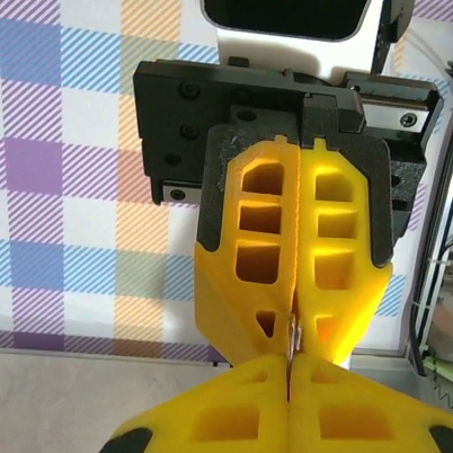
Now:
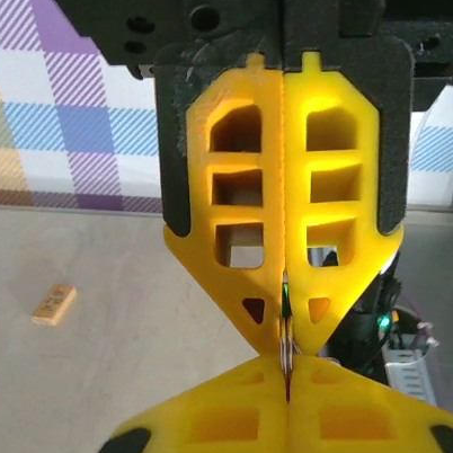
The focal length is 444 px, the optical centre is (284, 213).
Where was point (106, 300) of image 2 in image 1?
out of view
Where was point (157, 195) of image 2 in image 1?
[102, 335]
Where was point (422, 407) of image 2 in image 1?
on the gripper
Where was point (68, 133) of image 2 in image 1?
[17, 268]
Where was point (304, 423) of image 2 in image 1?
on the gripper
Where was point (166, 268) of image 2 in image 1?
[103, 418]
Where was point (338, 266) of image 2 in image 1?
moved
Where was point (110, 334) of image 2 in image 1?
out of view
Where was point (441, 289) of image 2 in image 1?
hidden
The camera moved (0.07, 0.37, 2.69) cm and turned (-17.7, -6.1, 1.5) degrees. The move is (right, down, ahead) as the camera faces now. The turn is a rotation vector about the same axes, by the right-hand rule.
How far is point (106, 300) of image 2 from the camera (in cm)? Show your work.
In image 1: out of view, so can't triangulate
Depth by eye ≈ 61.0 cm
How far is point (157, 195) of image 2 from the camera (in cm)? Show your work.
In image 1: (102, 335)
Lens distortion: small
Corrected for the turn = (102, 335) rotated by (17.7, 6.1, -1.5) degrees = (162, 197)
Parallax in x = 162 - 157 = 5 px, too small to triangulate
Depth by eye ≈ 85.0 cm
